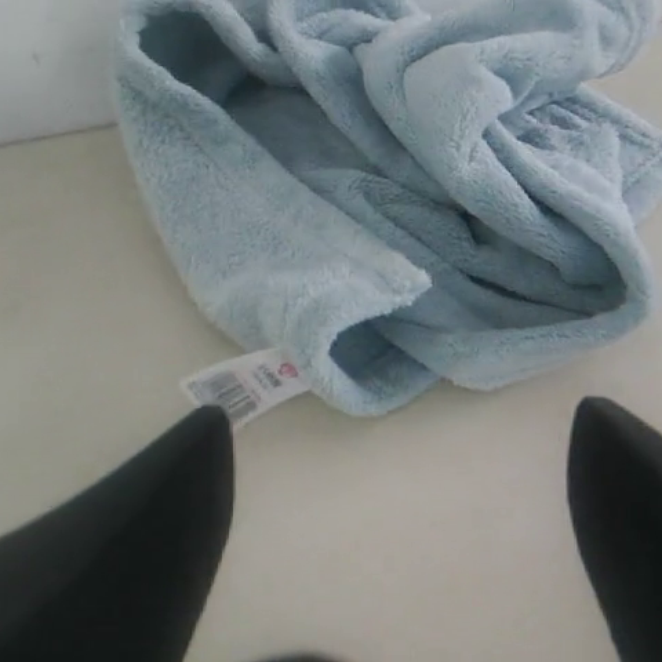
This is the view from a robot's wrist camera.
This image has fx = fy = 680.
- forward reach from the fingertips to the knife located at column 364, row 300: No knife in this image
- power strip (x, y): No power strip visible
